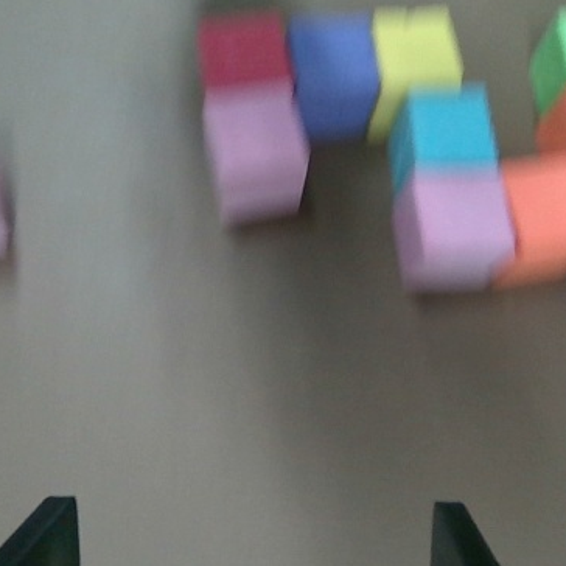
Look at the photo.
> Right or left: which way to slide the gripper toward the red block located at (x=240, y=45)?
Left
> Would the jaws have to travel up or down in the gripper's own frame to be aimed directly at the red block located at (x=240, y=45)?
Up
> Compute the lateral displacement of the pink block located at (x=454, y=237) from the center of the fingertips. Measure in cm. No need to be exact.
Right: 12 centimeters
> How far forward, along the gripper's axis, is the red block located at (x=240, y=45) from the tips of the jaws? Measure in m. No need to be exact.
Approximately 0.28 meters
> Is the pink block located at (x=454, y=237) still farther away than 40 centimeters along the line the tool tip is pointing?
No
